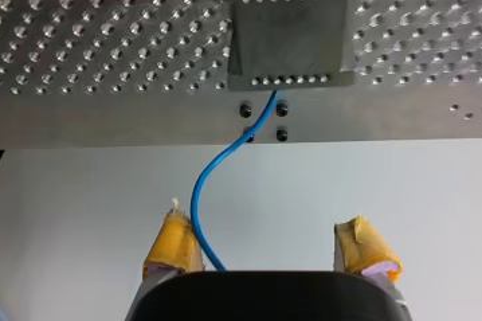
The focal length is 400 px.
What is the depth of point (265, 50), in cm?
28.9
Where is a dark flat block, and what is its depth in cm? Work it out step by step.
Location: (287, 42)
Endpoints: (231, 46), (342, 42)
Span in pixels = √((342 − 231)² + (46 − 42)²) = 111 px
Real span ≈ 7.8 cm
Distance = focal length × real span ÷ span in pixels = 400 × 7.8 ÷ 111 = 28.1 cm
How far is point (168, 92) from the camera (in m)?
0.320
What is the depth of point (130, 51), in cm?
29.1
